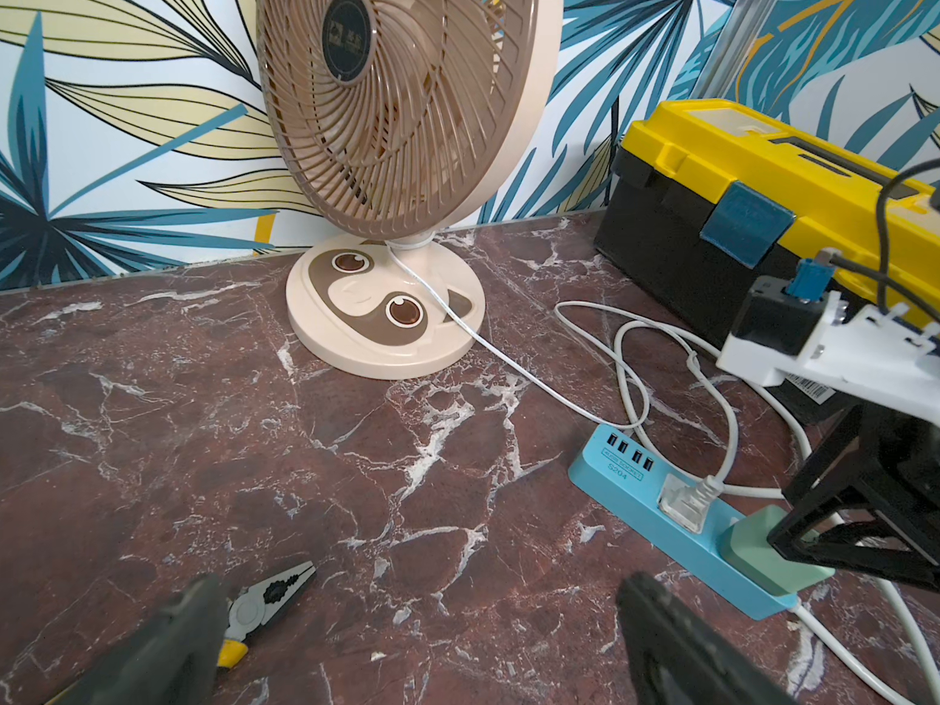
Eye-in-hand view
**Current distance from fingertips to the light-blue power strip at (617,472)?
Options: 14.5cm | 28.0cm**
28.0cm

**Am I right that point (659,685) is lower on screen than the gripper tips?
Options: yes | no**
yes

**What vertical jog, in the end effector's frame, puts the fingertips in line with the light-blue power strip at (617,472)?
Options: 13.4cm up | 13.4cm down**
13.4cm down

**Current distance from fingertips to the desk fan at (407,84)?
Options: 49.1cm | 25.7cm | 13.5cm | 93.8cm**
25.7cm

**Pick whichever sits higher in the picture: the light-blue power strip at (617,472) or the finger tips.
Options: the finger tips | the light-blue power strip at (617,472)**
the light-blue power strip at (617,472)

